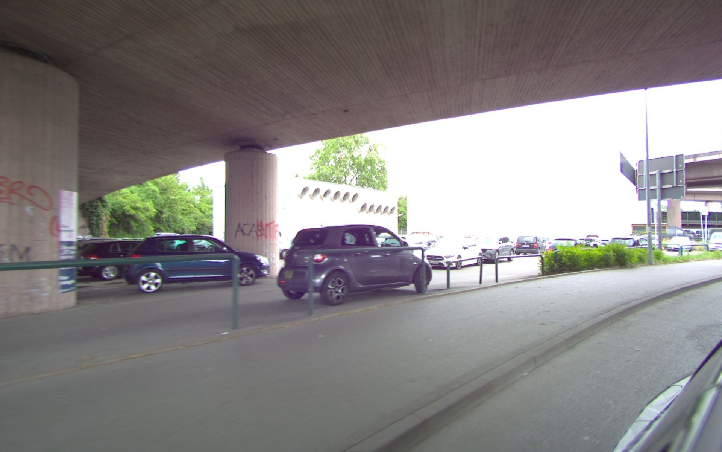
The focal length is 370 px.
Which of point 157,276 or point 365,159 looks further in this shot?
point 365,159

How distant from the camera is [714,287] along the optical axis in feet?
31.9

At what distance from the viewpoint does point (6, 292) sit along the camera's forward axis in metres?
6.66

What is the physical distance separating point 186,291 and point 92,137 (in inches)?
290

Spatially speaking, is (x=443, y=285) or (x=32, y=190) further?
(x=443, y=285)

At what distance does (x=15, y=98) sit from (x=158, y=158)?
29.8ft

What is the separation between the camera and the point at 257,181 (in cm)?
1318

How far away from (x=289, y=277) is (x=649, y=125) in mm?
17079

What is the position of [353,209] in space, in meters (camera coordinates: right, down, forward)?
(-0.33, -1.31, 41.60)

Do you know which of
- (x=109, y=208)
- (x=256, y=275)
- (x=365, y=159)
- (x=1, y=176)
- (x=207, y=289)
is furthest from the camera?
(x=365, y=159)

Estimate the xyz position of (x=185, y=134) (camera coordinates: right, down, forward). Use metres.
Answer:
(-5.84, -2.87, 12.77)

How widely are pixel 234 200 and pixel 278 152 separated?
93.7 inches

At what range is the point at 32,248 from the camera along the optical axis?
6932 millimetres

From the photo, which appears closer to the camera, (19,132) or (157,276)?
(19,132)

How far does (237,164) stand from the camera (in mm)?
13115

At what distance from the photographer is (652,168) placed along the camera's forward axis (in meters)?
18.7

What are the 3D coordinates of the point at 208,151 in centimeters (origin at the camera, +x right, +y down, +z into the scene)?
(-588, -269, 1485)

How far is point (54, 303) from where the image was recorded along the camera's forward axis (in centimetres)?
724

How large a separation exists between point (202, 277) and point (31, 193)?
4253 mm

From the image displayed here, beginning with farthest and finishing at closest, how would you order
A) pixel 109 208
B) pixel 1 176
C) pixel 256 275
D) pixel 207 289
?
pixel 109 208 → pixel 256 275 → pixel 207 289 → pixel 1 176

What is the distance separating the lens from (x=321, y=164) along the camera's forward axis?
6020cm

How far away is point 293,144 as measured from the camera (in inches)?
573

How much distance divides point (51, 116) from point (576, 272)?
1426cm
